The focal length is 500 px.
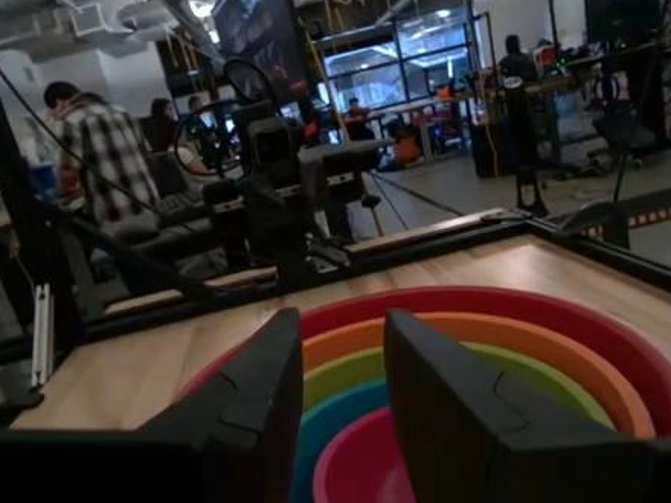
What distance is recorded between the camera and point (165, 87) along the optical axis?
15.815ft

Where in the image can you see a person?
(105, 150)

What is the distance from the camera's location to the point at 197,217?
46.76 inches

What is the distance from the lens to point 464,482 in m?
0.069

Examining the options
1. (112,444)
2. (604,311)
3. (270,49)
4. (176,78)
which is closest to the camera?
(112,444)

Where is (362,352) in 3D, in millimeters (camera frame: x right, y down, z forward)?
(17, 70, 348)

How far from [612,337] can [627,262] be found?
35.2 cm

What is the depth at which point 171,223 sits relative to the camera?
3.866 feet

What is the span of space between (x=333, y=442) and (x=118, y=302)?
0.724m

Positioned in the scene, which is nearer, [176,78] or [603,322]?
[603,322]

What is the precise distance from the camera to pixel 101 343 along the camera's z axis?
0.721 m

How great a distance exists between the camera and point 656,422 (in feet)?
0.715

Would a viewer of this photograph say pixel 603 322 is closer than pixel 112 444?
No

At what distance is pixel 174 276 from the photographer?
0.748m

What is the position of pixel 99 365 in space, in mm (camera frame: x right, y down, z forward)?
(-321, 154, 646)

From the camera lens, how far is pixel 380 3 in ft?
16.984

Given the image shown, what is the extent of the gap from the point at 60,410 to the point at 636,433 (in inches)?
22.14

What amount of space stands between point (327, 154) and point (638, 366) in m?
0.413
